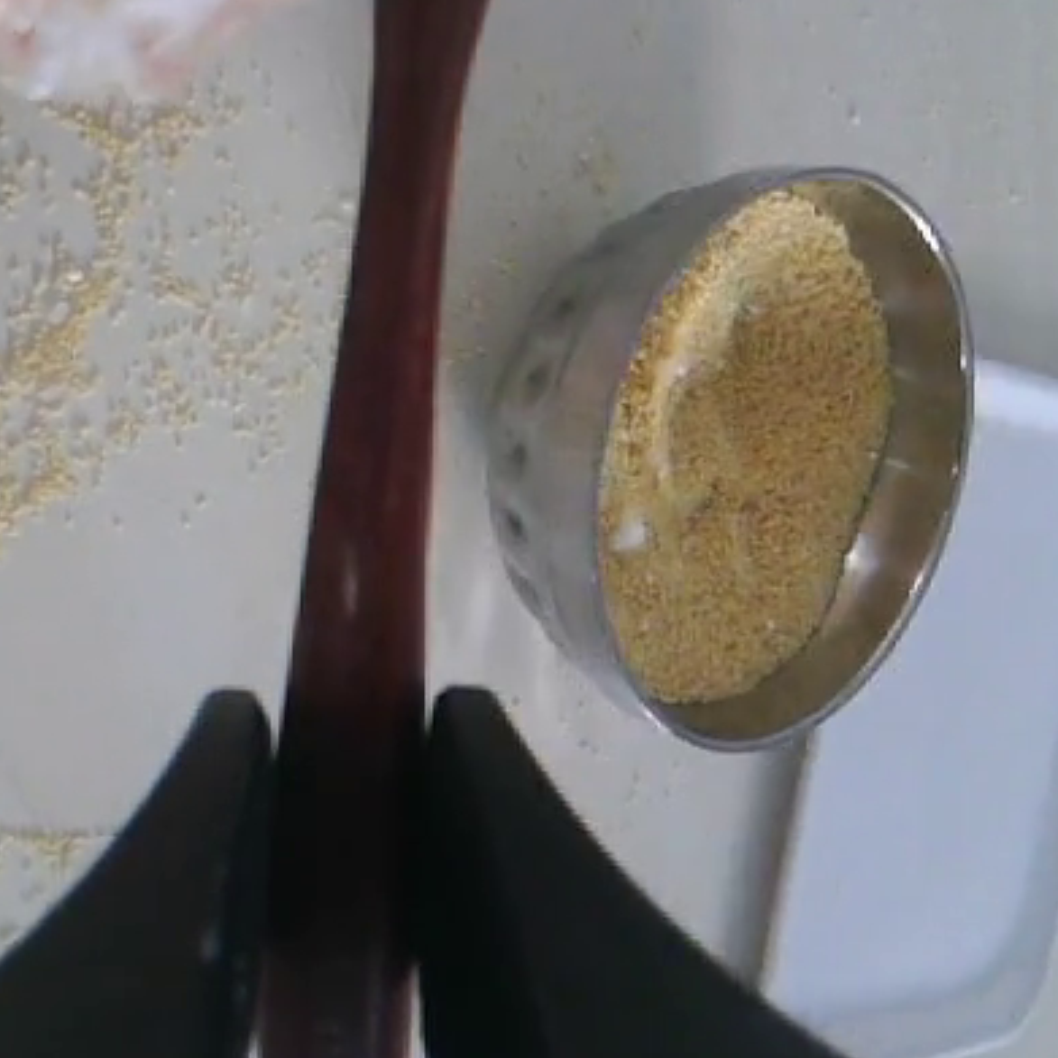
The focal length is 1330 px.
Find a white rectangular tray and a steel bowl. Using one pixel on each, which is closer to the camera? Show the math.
White rectangular tray: at (940, 788), depth ≈ 49.6 cm
Steel bowl: at (566, 366), depth ≈ 28.4 cm
Compare the depths: 28.4 < 49.6
Closer: steel bowl
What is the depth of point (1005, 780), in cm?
52.3
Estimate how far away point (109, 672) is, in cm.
28.9
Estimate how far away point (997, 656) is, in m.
0.505
